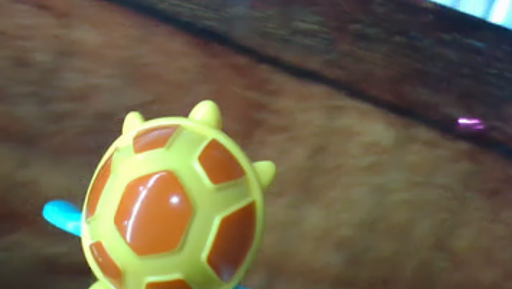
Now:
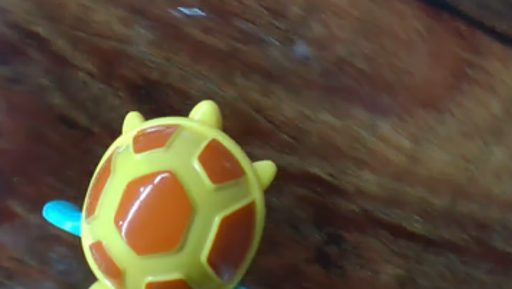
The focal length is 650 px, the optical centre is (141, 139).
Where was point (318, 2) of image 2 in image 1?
[67, 45]
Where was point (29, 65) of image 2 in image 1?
out of view
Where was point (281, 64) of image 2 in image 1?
[32, 127]
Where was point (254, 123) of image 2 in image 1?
[6, 207]
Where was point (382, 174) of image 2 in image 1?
hidden
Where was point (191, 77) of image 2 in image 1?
out of view
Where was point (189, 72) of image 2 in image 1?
out of view
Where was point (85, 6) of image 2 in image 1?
out of view
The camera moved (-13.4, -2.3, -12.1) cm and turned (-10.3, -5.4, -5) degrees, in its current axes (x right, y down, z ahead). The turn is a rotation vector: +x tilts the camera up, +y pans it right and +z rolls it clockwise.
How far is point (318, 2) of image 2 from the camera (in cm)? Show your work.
Same point in image 1: (67, 45)
Lens distortion: small
Without the rotation = (67, 45) rotated by (10.3, 5.4, 5) degrees = (141, -82)
Parallax in x = 141 − 318 = -177 px
Pixels from centre = 141 − 141 = 0 px
Depth = (focal length × move right − pixels from centre × move ahead) ÷ parallax = (650 × (-13.4) − 0 × (-12.1)) ÷ (-177) = (-8710 − 0) ÷ (-177) = -8710 ÷ (-177) = 49.2 cm
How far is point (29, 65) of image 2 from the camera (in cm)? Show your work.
Same point in image 1: out of view, so can't triangulate
Depth ≈ 54.8 cm
